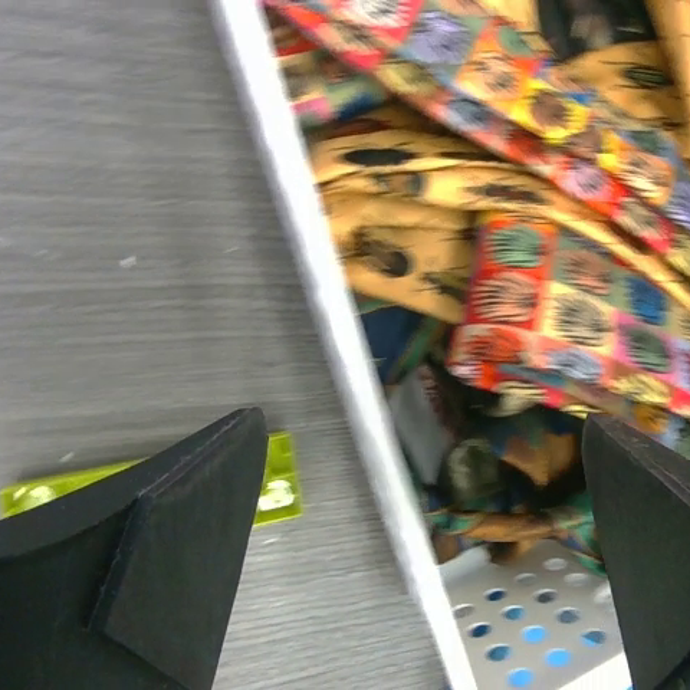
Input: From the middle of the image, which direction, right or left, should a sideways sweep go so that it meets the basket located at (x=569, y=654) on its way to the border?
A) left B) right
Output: B) right
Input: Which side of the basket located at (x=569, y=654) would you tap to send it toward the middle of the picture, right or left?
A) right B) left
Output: A) right
